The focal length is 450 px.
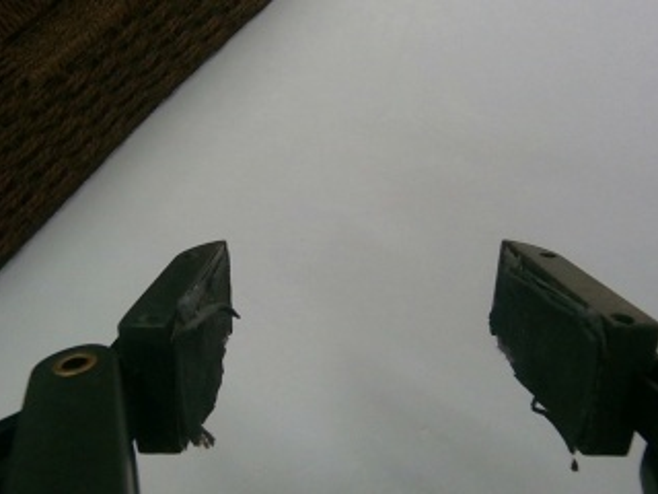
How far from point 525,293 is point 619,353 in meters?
0.024

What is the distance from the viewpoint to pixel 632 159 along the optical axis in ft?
0.665

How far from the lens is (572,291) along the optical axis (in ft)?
0.253

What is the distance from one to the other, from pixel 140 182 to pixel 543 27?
0.864ft

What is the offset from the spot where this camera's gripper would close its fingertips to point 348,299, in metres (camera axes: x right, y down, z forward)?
(0.001, 0.018, 0.094)

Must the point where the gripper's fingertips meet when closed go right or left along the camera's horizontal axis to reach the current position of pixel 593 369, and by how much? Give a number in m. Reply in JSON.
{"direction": "right", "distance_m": 0.033}

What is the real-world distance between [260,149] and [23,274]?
0.547 ft

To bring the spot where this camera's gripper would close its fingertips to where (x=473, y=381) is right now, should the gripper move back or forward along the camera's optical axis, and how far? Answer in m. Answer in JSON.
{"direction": "forward", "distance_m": 0.061}

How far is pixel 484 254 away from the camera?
0.653 feet

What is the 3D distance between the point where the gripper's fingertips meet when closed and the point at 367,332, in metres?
0.089

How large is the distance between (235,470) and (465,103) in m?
0.215

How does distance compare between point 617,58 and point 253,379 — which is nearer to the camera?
point 253,379

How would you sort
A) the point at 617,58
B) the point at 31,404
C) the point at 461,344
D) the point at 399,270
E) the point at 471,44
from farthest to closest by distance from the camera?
1. the point at 471,44
2. the point at 617,58
3. the point at 399,270
4. the point at 461,344
5. the point at 31,404

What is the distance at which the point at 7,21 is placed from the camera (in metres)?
0.232

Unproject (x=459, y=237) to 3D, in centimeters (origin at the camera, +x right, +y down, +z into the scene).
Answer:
(6.0, -0.4, 20.6)

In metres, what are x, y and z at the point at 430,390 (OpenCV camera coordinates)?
(0.040, 0.056, 0.177)

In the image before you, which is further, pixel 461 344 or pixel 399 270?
pixel 399 270

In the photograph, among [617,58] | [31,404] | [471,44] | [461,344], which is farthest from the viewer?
[471,44]

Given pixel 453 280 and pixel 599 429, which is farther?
pixel 453 280

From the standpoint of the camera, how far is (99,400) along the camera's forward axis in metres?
0.060

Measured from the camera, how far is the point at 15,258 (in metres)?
0.284

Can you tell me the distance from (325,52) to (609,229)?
0.209 metres

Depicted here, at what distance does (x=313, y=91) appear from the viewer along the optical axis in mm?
287

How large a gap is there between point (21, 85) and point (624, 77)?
325 mm

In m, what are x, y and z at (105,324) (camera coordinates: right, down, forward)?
(-0.120, 0.042, 0.238)

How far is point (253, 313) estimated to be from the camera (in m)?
0.216

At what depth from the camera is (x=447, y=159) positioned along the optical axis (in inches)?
9.08
